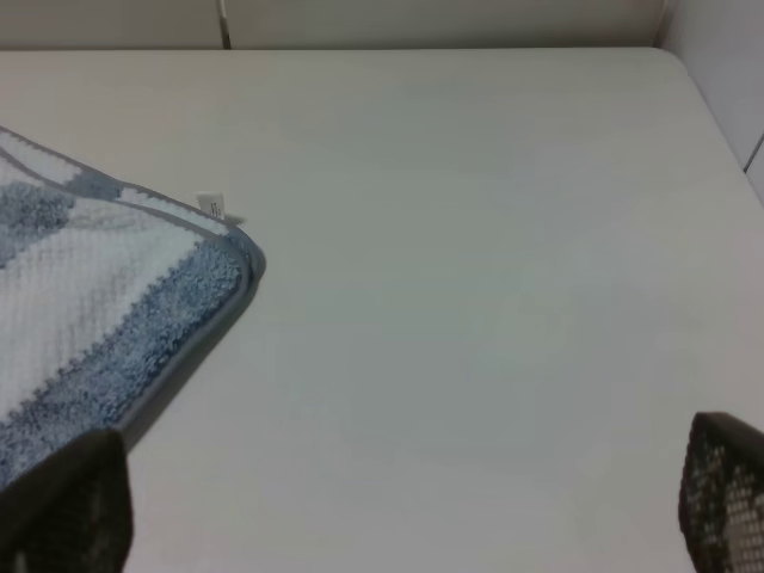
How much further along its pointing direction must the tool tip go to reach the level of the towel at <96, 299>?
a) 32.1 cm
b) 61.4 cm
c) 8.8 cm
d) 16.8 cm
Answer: a
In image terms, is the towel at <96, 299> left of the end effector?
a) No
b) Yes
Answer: b
